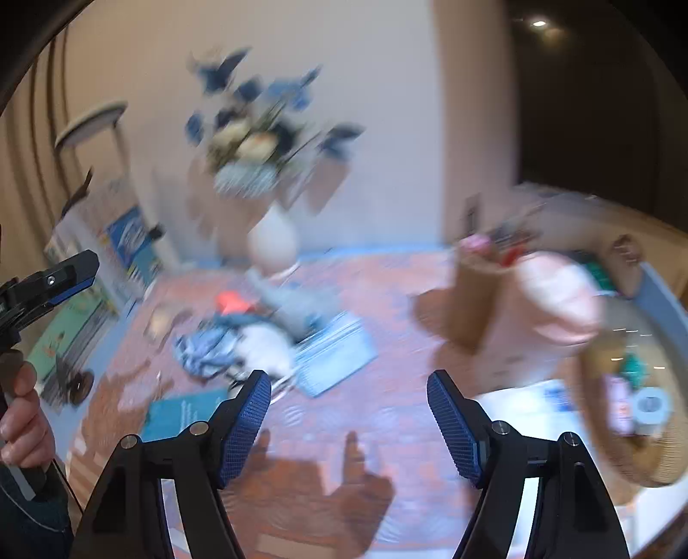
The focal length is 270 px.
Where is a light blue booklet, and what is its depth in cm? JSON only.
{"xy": [336, 357], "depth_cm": 28.4}
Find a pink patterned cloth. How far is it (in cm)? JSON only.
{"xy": [387, 275], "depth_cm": 41.1}
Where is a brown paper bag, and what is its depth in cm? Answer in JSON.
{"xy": [469, 297], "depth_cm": 24.4}
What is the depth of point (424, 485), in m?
0.185
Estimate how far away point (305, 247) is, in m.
0.534
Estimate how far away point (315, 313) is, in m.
0.281
